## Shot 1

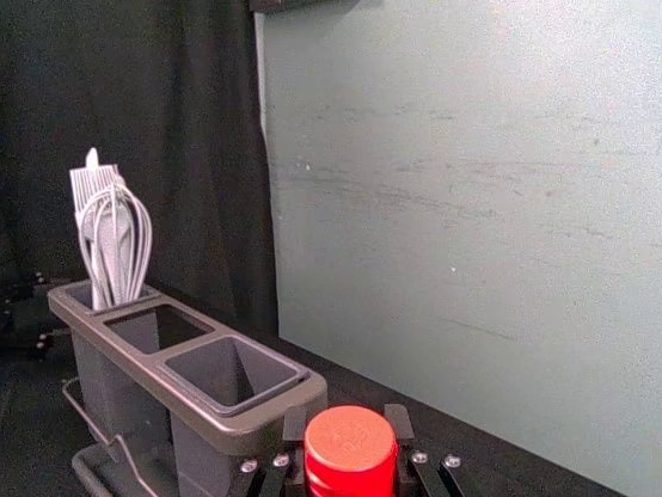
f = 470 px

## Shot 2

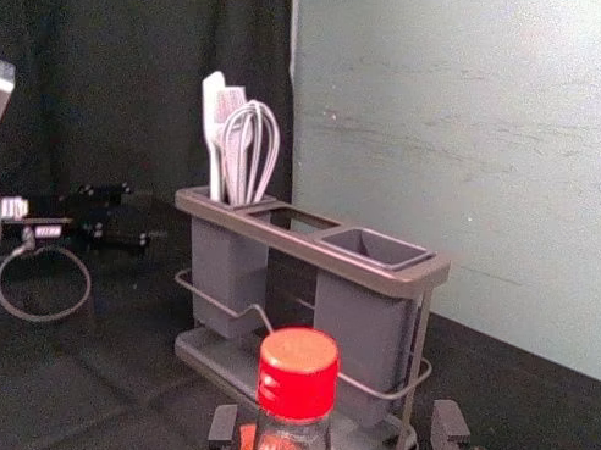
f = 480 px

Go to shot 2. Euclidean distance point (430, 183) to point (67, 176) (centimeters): 66.0
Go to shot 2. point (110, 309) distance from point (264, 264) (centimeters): 22.0
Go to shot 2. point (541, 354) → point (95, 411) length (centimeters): 70.2
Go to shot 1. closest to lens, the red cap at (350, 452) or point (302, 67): red cap at (350, 452)
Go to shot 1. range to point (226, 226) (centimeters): 99.6
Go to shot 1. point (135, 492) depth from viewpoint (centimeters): 35.3
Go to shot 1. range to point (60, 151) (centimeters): 80.1
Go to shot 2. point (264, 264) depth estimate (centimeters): 42.0
